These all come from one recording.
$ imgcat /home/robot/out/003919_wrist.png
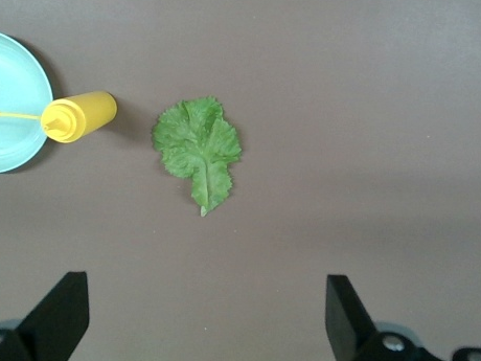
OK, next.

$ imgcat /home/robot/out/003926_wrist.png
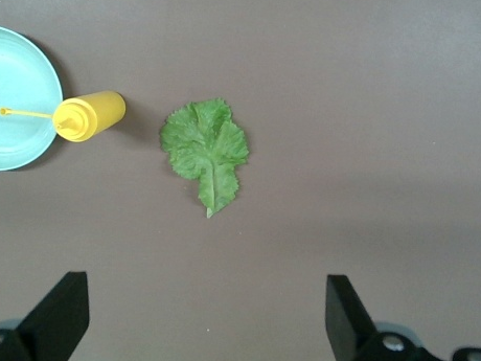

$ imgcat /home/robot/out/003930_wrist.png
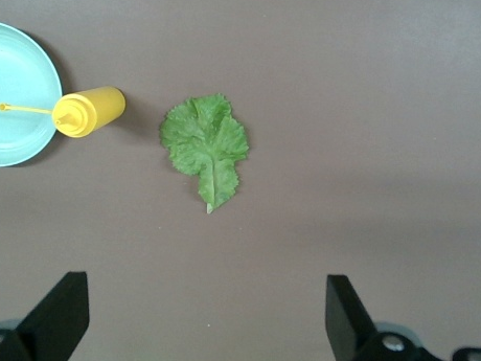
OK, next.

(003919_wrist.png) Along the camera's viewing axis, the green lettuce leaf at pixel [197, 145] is 57.2 cm out.
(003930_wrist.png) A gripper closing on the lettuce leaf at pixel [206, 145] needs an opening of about 11.2 cm.
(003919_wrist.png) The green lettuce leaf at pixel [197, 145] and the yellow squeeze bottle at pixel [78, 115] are 18.3 cm apart.
